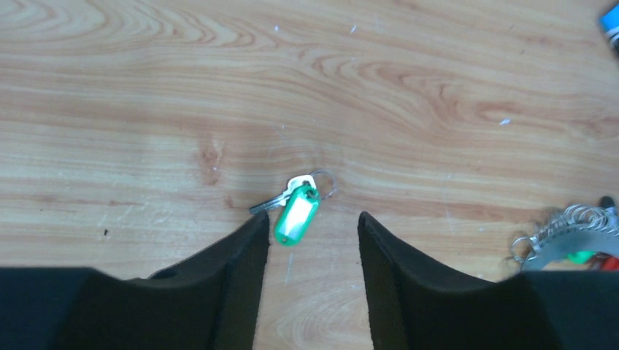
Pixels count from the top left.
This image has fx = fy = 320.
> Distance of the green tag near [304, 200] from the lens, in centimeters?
Somewhere near 23 centimeters.
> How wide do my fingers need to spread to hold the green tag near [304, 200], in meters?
0.02 meters, roughly.
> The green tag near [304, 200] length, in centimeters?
5 centimeters or so.
